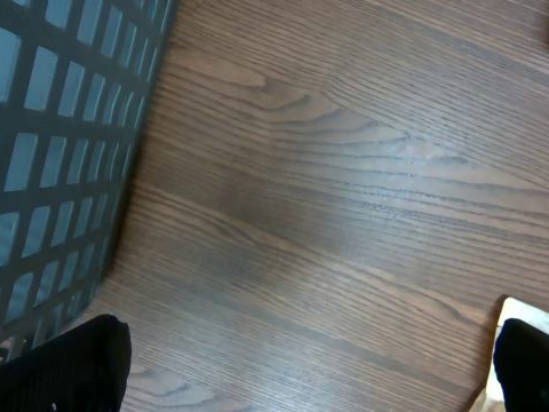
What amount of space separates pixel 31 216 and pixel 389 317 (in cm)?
27.9

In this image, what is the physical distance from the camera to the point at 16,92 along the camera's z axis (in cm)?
15.3

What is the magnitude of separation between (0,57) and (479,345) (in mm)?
384

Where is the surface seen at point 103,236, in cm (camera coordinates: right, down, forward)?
(-12.6, 2.2, 28.5)

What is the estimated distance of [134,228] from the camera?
0.340 m

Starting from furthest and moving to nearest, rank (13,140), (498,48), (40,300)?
(498,48) > (40,300) > (13,140)

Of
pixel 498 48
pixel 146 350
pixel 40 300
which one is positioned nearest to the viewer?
pixel 40 300

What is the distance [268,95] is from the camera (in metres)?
0.319

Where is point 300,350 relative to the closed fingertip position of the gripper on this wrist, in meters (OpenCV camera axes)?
(0.017, 0.098, 0.244)

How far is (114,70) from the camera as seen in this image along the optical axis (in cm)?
22.6

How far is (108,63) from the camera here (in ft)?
0.703

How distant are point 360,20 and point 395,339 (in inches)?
11.09

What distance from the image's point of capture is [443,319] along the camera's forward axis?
32.4 cm

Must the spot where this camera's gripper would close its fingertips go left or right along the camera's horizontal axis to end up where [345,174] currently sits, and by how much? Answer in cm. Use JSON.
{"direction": "right", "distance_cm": 5.5}

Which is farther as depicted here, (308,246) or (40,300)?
(308,246)

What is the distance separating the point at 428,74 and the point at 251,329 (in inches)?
10.72

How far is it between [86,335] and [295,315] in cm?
26.7

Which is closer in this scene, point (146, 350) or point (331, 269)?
point (331, 269)

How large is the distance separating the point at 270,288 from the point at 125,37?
22.2cm

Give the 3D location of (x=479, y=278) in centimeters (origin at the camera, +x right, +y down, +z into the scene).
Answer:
(18.4, 6.5, 31.8)

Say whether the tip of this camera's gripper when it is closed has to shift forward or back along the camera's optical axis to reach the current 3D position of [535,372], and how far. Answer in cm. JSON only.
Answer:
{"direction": "back", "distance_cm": 2.1}

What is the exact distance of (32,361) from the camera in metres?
0.072

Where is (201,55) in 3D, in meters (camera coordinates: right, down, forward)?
(-0.061, -0.128, 0.321)

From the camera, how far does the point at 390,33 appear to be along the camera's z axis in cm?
30.5

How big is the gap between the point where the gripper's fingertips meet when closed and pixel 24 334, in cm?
19.0

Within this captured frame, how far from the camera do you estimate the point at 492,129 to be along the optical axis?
305mm
